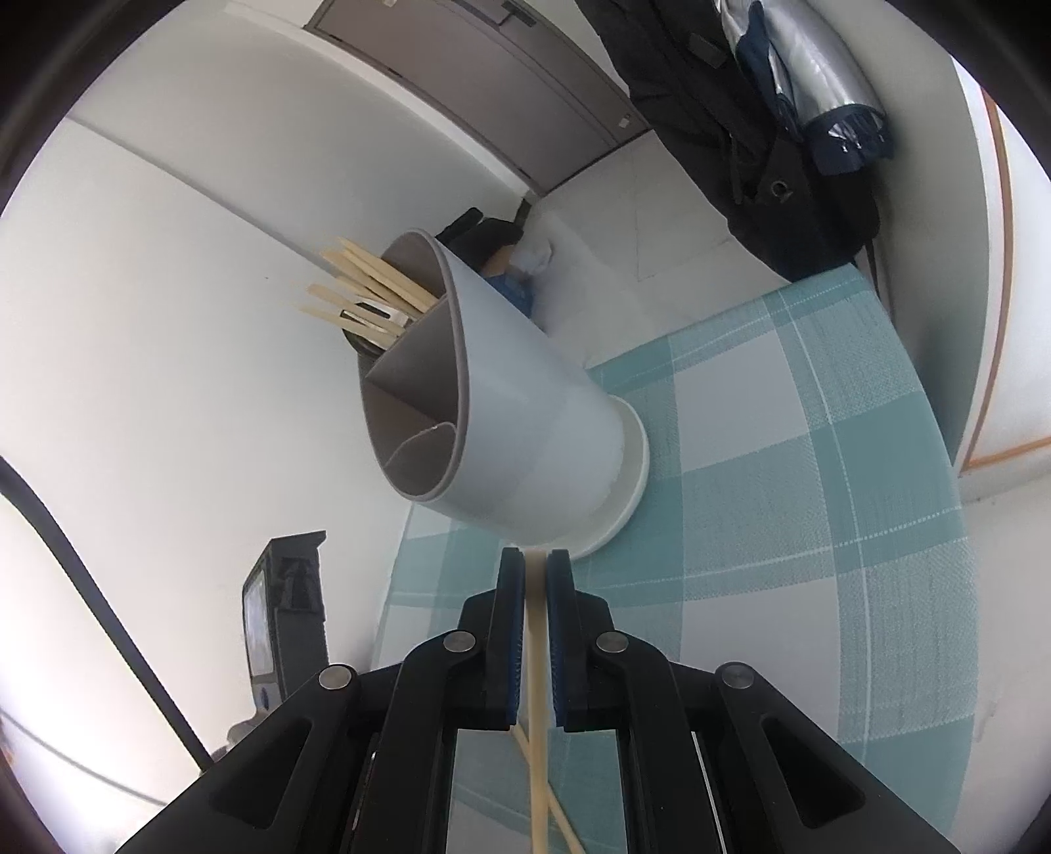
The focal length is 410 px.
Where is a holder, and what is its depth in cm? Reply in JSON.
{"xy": [526, 421], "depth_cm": 17.1}
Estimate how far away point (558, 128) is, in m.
1.754
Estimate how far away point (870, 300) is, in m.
0.156
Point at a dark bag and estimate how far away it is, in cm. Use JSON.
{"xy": [776, 145], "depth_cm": 20.1}
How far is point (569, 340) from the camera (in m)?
1.171
